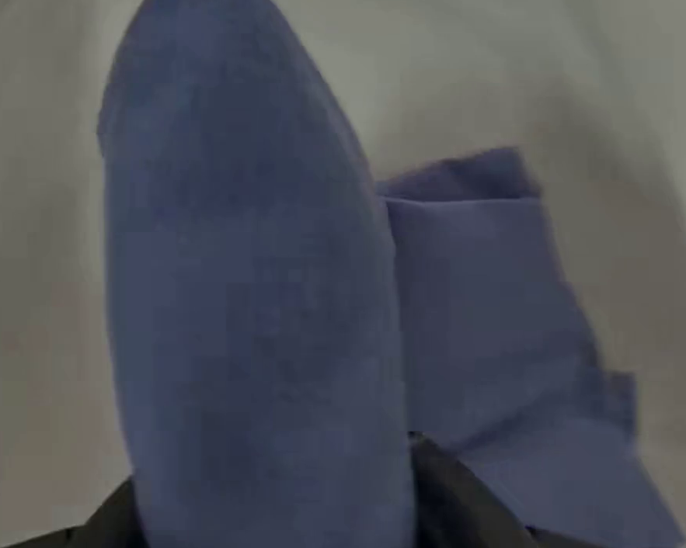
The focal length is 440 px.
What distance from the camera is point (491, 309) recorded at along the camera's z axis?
17.7 centimetres

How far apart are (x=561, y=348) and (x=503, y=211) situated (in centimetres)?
6.5

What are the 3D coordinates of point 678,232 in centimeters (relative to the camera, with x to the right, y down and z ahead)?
(17.7, -1.7, 19.0)

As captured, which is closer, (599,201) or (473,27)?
(599,201)

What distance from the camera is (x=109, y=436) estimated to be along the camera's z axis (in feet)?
0.571

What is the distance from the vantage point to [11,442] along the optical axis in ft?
0.565

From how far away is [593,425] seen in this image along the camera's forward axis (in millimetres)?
169

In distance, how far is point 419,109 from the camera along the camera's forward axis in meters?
0.206

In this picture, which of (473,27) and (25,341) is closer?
(25,341)

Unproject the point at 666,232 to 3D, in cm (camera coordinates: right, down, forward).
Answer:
(16.8, -1.7, 19.0)

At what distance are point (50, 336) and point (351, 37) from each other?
0.223 metres

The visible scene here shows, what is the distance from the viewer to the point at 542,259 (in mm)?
184

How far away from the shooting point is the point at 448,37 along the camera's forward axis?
21.8cm

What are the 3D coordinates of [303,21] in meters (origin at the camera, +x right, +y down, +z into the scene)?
(-0.020, -0.142, 0.221)

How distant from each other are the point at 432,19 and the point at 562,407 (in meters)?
0.212

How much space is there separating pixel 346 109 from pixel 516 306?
0.397ft

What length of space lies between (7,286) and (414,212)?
0.212 m

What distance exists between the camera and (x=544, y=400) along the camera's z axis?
0.561 feet

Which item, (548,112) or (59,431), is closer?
(59,431)

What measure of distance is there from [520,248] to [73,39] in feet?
0.959

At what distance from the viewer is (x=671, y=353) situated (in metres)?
0.174
